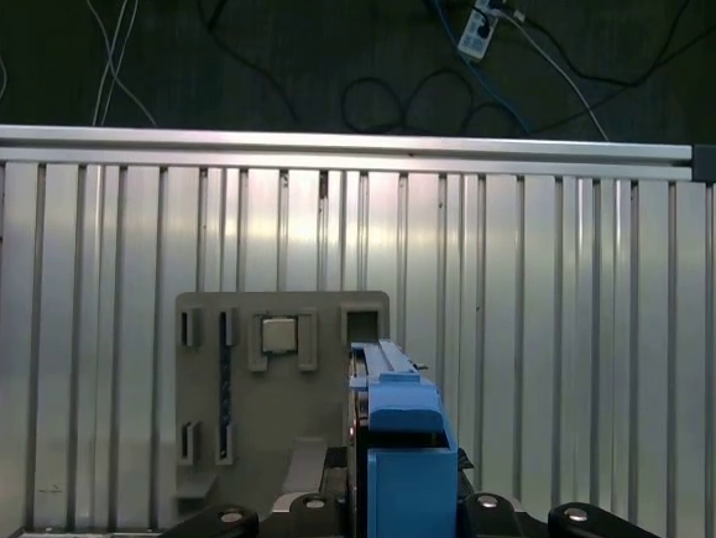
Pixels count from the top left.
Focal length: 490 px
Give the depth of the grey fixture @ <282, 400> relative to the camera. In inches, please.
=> Maybe 18.6 inches.
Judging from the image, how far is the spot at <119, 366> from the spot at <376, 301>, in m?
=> Somewhere around 0.261 metres.
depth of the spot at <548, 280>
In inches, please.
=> Around 19.5 inches.
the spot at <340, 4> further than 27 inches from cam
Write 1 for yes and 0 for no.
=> 1
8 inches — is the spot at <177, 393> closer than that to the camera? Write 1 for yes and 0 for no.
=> 0
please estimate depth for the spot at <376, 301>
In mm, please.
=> About 480 millimetres.
